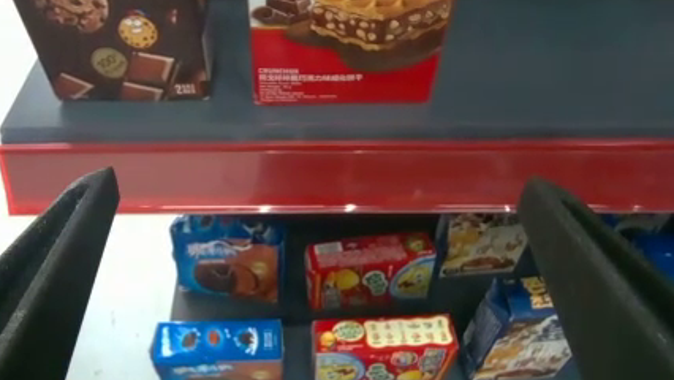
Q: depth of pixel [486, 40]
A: Approx. 342 millimetres.
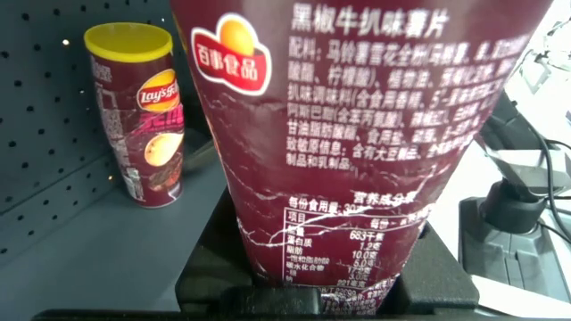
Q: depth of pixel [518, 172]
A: Approx. 398 millimetres.
